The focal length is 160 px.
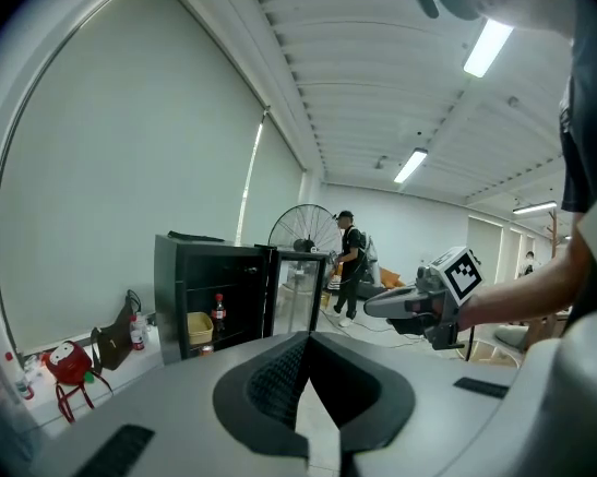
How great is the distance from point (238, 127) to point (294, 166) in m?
1.607

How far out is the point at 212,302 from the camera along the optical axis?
2.255ft

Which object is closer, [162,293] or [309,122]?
[162,293]

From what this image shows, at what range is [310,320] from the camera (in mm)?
959

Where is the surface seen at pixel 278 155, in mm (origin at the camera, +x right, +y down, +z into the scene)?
(-301, -1255, 2358)

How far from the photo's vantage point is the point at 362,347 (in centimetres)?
7.8

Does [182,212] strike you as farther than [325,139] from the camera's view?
No

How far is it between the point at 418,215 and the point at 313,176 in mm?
2746

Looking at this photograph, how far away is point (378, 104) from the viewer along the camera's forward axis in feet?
5.633

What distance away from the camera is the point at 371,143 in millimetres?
2589

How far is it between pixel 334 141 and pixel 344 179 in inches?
54.19

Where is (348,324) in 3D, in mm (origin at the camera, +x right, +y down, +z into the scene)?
(718, 1240, 2123)

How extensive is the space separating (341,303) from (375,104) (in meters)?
2.910

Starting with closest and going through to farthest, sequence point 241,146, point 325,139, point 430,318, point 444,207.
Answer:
1. point 430,318
2. point 241,146
3. point 325,139
4. point 444,207

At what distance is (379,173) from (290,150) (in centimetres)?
213.2

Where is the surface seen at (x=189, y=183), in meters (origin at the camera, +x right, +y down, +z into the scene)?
(-0.831, -0.424, 1.114)

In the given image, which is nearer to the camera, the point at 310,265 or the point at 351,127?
the point at 310,265

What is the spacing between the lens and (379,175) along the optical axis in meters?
3.570

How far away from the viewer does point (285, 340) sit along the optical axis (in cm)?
9.1

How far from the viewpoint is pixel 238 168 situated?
1609 mm

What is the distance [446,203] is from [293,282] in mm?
4723

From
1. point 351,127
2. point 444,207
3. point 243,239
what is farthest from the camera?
point 444,207

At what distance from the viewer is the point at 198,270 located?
74.0cm
